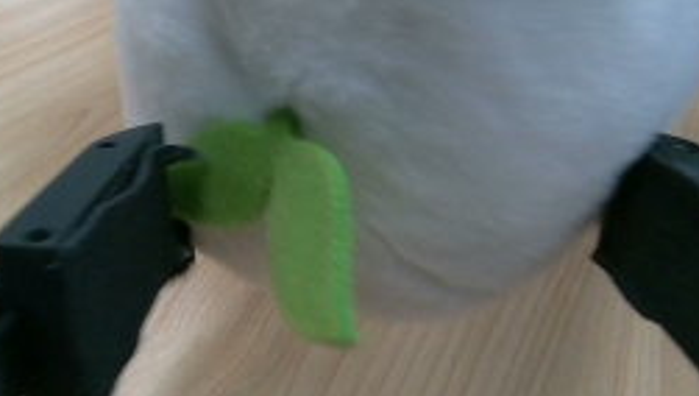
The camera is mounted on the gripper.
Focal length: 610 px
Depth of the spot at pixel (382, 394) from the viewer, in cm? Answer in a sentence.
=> Looking through the camera, the spot at pixel (382, 394) is about 21 cm away.
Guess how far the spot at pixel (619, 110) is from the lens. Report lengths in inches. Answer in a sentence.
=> The spot at pixel (619, 110) appears at a camera distance of 3 in.
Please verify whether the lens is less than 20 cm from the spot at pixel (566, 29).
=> Yes.
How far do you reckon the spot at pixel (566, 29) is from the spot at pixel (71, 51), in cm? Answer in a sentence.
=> The spot at pixel (566, 29) and the spot at pixel (71, 51) sit about 31 cm from each other.
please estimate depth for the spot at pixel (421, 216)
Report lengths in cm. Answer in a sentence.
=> The camera sees the spot at pixel (421, 216) at a depth of 8 cm.
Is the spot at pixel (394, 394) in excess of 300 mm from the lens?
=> No.
